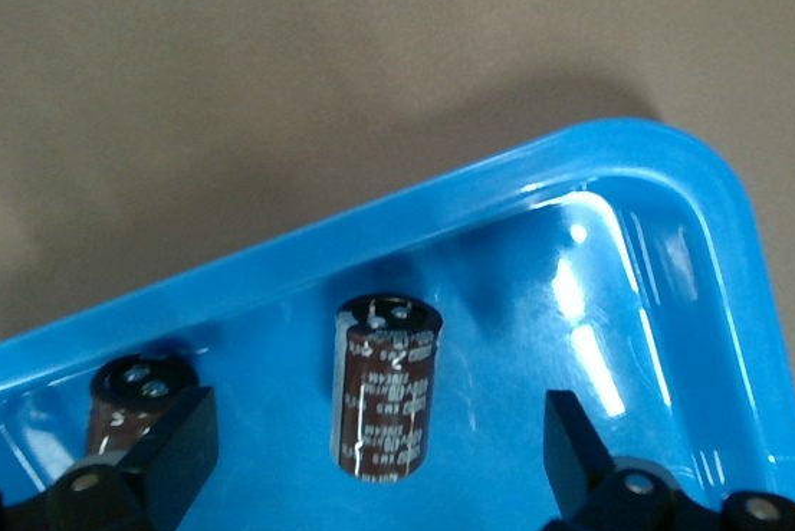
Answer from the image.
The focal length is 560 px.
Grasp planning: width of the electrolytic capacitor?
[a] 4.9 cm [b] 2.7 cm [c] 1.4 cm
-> b
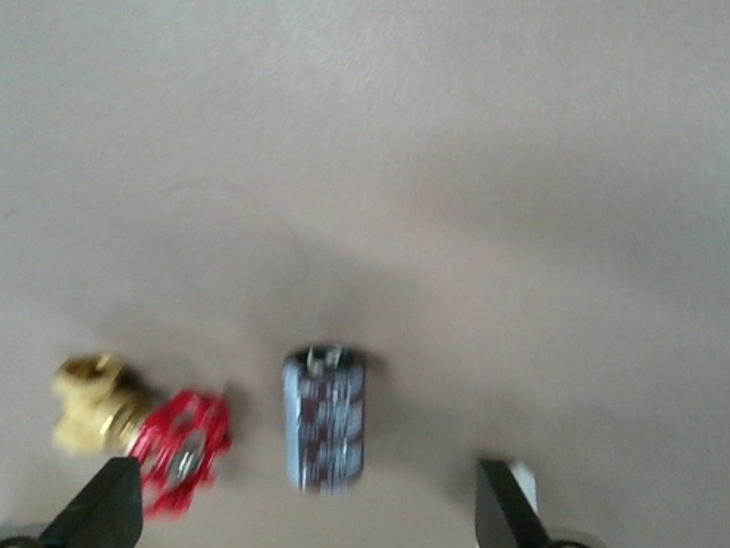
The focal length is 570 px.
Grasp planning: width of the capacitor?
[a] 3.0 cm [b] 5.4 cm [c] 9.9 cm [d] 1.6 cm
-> a
